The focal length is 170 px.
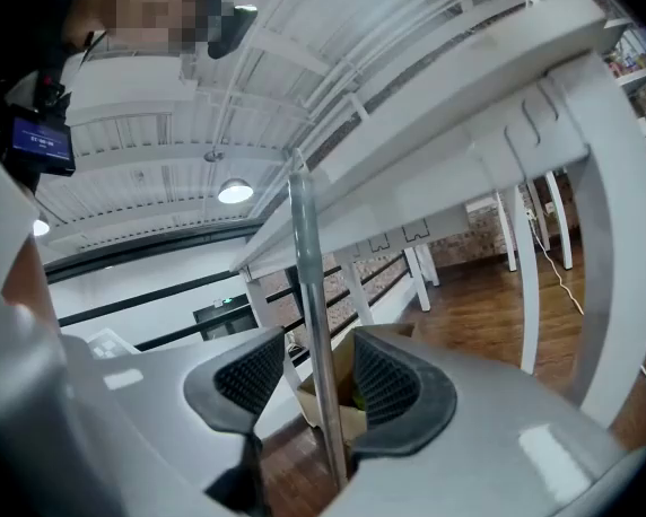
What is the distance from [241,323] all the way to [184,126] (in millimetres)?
5368

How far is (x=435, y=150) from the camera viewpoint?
84mm

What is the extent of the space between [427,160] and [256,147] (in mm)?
3414

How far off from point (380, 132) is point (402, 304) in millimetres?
1487

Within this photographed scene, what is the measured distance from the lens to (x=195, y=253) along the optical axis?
4427mm

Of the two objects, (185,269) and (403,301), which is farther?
(185,269)

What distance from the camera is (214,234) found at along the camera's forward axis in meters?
0.655

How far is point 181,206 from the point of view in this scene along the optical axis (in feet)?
10.217

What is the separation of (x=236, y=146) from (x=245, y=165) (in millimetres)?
636

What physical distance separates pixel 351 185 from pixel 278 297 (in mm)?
754

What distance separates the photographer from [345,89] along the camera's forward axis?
1.662 meters

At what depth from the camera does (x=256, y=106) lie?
165.1cm

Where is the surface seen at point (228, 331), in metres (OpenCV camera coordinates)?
(-2.984, 2.368, 4.873)

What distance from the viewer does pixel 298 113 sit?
1940 millimetres

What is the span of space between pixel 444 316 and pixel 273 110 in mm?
2949

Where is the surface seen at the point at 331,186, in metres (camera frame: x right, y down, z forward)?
(0.007, -0.057, 0.128)

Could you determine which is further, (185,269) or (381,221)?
(185,269)

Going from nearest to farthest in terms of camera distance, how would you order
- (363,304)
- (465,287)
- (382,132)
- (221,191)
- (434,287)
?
(382,132)
(363,304)
(465,287)
(434,287)
(221,191)

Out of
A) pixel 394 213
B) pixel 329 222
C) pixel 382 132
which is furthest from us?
pixel 329 222

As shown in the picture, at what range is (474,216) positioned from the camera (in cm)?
126.0

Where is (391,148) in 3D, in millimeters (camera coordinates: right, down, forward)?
(44, -69, 91)

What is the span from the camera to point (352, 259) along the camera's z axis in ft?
2.070

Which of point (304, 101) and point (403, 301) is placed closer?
point (403, 301)
